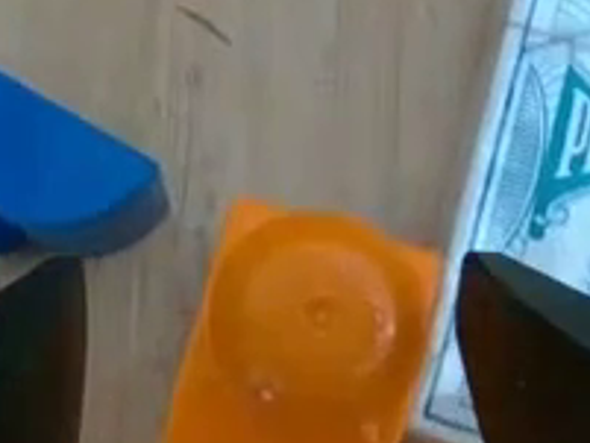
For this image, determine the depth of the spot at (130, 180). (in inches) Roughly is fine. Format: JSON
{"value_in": 6}

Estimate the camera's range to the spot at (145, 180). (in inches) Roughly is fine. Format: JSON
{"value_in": 6}

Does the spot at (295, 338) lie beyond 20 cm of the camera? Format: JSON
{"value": false}

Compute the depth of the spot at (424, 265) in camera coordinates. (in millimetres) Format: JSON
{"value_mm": 134}

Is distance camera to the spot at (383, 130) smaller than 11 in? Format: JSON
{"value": true}

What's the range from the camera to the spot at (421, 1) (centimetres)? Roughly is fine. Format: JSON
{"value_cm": 18}

